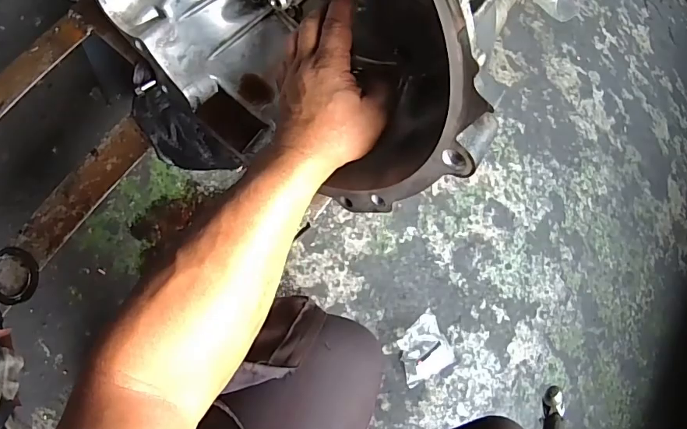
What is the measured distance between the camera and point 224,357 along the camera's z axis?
1.034ft

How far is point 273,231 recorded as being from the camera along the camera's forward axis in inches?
13.46

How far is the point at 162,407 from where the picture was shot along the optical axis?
10.37 inches

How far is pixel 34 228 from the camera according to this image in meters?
0.413

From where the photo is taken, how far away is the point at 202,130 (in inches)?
19.09

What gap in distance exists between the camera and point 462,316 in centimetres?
85.8

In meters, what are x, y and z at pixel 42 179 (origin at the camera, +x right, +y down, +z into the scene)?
(-0.493, -0.064, 0.679)

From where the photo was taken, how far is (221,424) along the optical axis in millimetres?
373

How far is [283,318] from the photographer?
44.6 centimetres

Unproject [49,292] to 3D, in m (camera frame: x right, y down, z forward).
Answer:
(-0.464, 0.122, 0.652)

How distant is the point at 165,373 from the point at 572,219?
96.1 cm

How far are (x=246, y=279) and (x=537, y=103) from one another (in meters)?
0.938

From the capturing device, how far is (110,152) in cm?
45.5

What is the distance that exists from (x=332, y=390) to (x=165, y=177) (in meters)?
0.496

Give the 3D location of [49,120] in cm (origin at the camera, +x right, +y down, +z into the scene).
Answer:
(-49.1, -16.9, 69.3)
